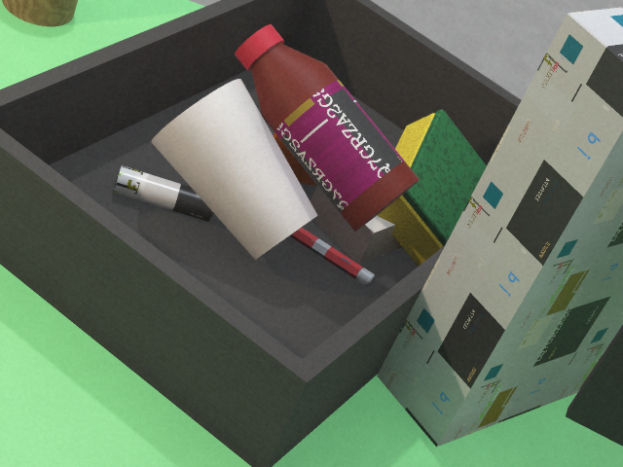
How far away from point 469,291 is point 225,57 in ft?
1.071

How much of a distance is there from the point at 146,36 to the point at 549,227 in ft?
1.067

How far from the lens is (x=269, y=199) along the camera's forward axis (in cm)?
85.0

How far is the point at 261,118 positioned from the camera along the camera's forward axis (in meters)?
0.869

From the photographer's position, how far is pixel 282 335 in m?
0.845

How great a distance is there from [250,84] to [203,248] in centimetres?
20.7

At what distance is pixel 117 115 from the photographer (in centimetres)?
93.0

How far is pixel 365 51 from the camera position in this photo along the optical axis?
106.3 centimetres

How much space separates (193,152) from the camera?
84.8 cm

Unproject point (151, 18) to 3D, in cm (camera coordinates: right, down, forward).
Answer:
(-12.4, -16.7, 107.6)

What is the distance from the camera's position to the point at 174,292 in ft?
2.432

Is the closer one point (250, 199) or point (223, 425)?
point (223, 425)

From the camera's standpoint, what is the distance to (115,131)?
94.2cm

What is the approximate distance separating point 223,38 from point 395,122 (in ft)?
0.525

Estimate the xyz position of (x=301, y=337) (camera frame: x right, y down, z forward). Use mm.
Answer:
(-6, 64, 849)

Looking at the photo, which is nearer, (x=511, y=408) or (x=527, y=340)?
(x=527, y=340)

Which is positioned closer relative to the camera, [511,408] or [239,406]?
[239,406]

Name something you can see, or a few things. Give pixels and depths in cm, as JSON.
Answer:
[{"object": "battery", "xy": [161, 193], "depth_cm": 88.7}, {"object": "sponge", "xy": [436, 187], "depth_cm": 92.7}]
